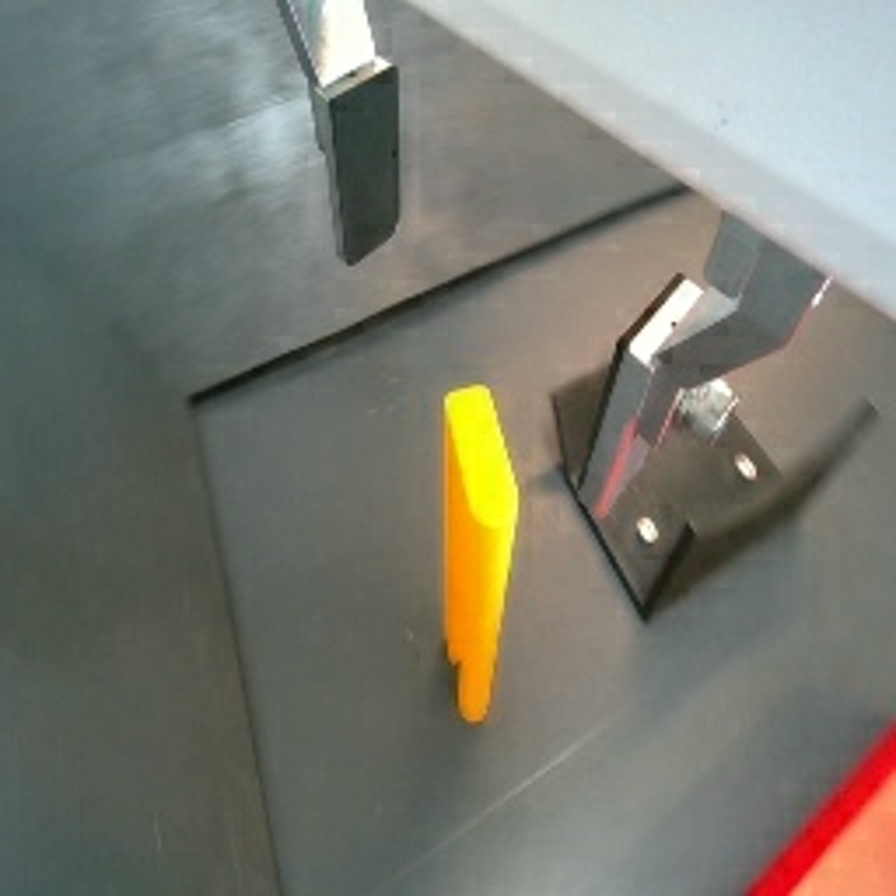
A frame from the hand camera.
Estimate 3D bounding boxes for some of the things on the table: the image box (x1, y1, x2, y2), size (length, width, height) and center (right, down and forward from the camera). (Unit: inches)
1. yellow plastic block: [444, 385, 518, 721], [1.6, 0.7, 6.0], [0.3, 1.9, 8.9] in
2. black metal bracket: [553, 371, 878, 620], [4.8, 4.2, 2.9], [5.5, -0.2, 12.4] in

